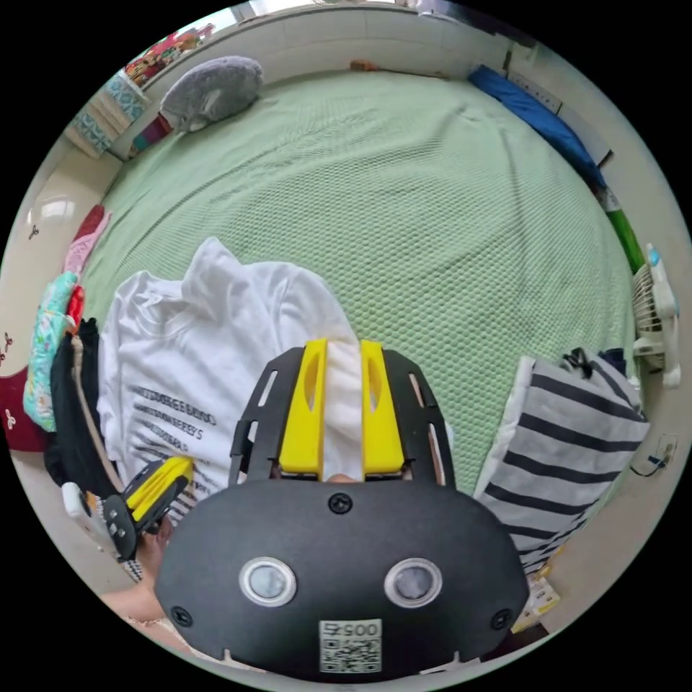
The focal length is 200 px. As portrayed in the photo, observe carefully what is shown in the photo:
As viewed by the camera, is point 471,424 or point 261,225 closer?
point 471,424

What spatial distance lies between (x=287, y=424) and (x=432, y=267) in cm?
17.3

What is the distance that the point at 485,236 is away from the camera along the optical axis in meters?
0.161

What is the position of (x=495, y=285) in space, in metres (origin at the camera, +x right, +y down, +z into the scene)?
(0.143, -0.064, 0.156)

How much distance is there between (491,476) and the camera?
125 mm

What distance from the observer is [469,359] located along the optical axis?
0.506 ft

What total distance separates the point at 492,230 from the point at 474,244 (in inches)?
1.52

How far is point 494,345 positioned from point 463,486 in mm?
136

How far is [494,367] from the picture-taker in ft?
0.495

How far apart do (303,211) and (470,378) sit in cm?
23.8

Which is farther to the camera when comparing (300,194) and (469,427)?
(300,194)

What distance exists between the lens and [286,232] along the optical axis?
18.5cm

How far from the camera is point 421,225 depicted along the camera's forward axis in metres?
0.170

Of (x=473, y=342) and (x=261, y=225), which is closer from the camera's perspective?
(x=473, y=342)

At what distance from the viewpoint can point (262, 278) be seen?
17.5 centimetres

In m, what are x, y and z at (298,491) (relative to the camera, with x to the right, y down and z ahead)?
(-0.014, 0.039, 0.047)

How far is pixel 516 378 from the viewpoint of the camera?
13.9 centimetres

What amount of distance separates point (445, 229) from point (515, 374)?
15.8 cm

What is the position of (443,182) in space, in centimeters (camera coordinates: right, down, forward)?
(11.6, -20.4, 17.5)

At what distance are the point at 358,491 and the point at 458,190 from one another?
0.293 meters

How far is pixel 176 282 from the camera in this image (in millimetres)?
192
